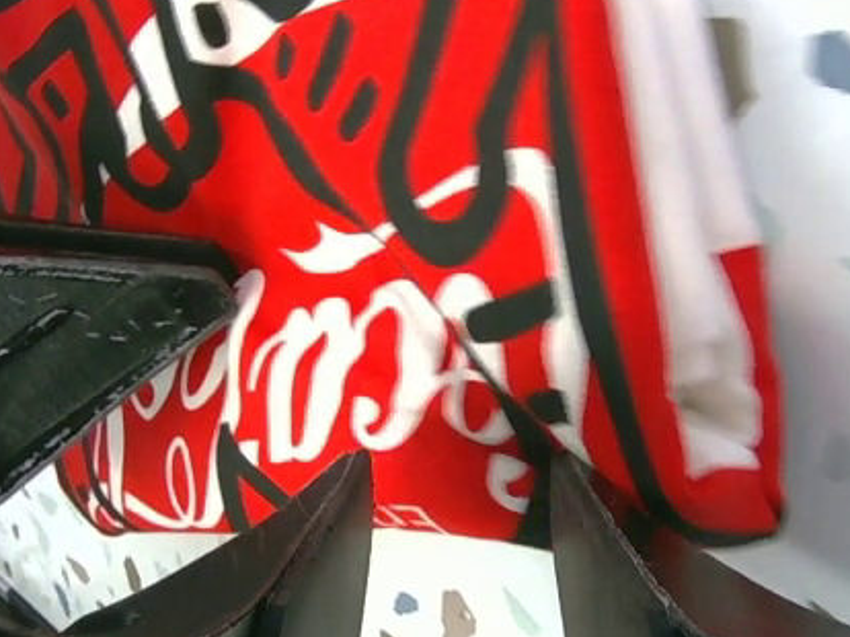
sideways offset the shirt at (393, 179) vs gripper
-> 1.2cm left
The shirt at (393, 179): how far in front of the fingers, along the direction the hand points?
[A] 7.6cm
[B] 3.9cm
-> B
